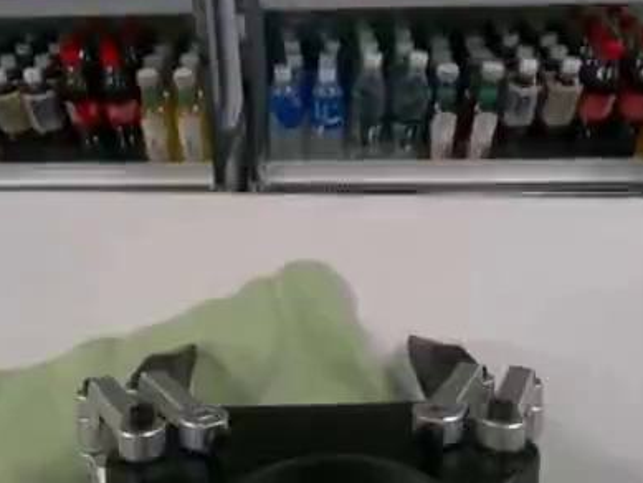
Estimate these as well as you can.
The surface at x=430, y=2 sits 91cm from the camera.
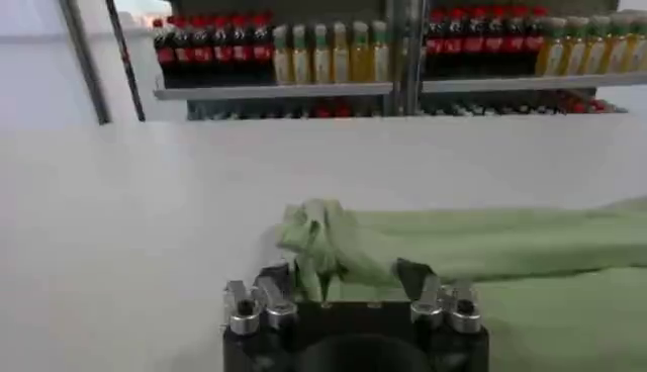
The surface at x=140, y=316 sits 21cm from the camera.
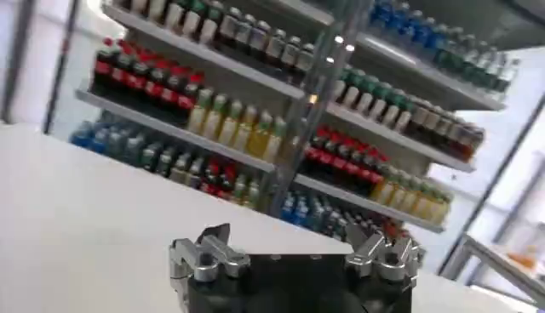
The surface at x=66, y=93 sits 159cm from the camera.
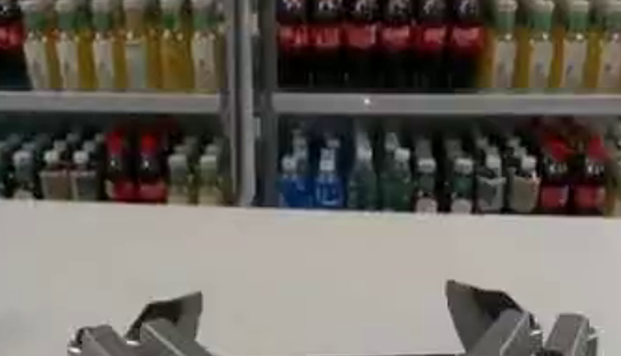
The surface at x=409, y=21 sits 127cm from the camera.
